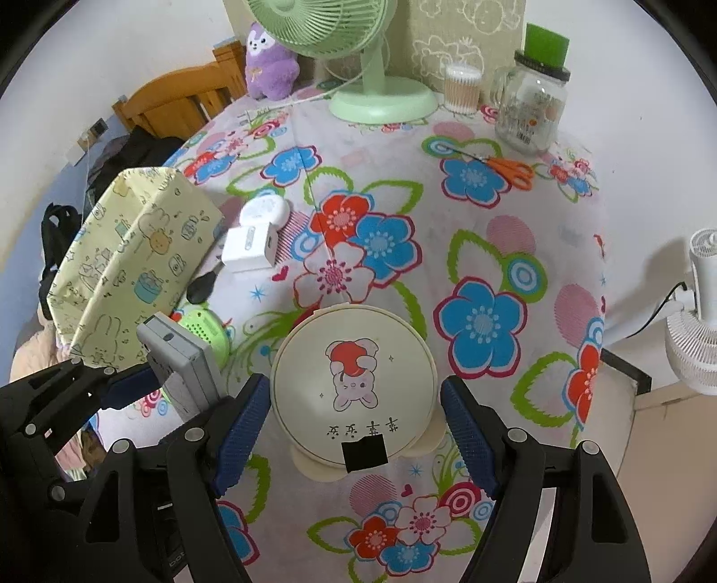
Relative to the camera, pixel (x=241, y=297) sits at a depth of 24.0 cm.
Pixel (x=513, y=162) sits 27.2 cm from the camera.
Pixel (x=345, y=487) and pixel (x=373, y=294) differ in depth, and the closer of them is pixel (x=345, y=487).
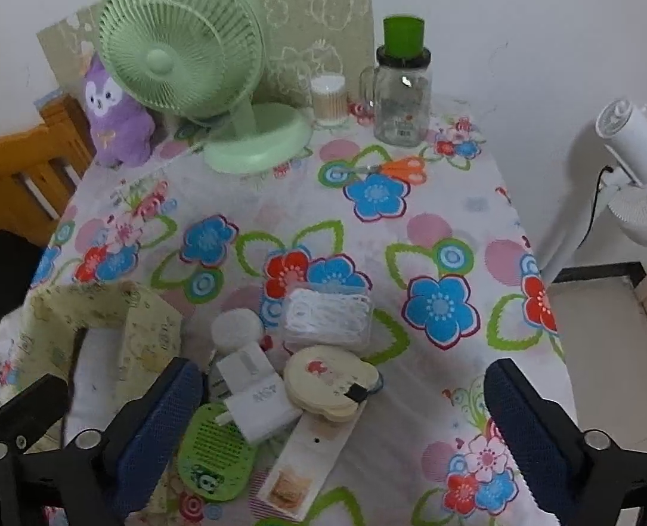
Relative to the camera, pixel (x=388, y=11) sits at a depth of 46.2 cm.
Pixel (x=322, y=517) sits 25.8 cm from the camera.
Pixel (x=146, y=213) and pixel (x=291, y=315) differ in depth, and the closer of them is pixel (x=291, y=315).
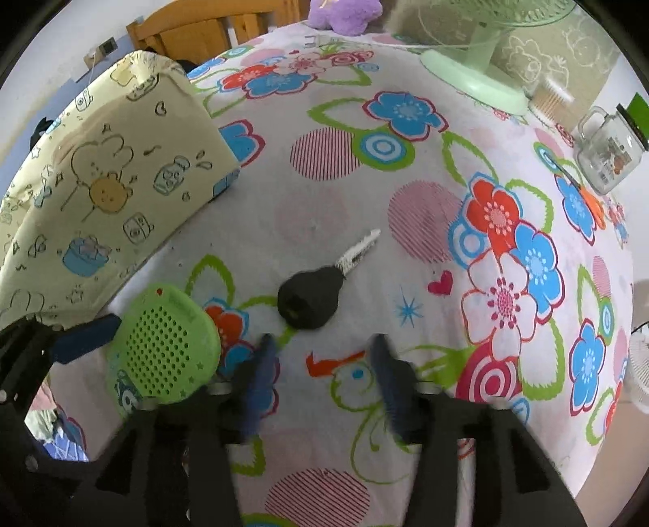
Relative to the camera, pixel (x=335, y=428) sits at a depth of 11.4 cm.
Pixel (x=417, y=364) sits 12.3 cm from the camera.
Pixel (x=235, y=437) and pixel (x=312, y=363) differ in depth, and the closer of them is pixel (x=235, y=437).
